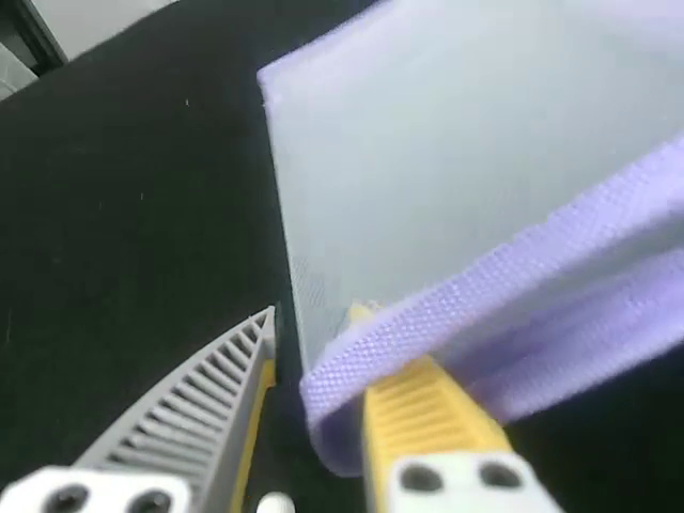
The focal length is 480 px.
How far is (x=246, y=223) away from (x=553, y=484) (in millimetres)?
165

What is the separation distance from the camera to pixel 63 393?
206 mm

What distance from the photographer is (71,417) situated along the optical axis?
0.198 m

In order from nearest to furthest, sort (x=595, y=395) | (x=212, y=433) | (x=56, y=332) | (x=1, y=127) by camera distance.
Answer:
(x=212, y=433) < (x=595, y=395) < (x=56, y=332) < (x=1, y=127)

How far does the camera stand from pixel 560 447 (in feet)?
0.500

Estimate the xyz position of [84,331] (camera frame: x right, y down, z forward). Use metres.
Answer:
(-0.118, 0.034, 0.223)

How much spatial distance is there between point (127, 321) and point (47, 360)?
3.9cm

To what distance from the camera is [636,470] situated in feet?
0.470

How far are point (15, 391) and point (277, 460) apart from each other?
0.128 m

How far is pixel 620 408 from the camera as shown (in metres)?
0.154

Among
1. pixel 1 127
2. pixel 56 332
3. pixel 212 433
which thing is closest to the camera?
pixel 212 433

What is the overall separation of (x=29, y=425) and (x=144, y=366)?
0.173 ft

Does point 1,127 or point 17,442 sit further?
point 1,127

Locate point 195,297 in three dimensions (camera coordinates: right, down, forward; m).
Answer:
(-0.066, 0.018, 0.219)

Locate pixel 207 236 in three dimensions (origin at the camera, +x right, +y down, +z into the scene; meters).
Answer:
(-0.066, -0.010, 0.237)

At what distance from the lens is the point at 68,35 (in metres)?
1.249

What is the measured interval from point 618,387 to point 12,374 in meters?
0.247

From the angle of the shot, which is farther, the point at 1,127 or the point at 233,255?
the point at 1,127

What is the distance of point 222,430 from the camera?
3.58 inches

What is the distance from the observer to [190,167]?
10.47 inches

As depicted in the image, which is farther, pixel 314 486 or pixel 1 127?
pixel 1 127

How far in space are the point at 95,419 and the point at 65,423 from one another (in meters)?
0.014

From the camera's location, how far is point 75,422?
196 mm
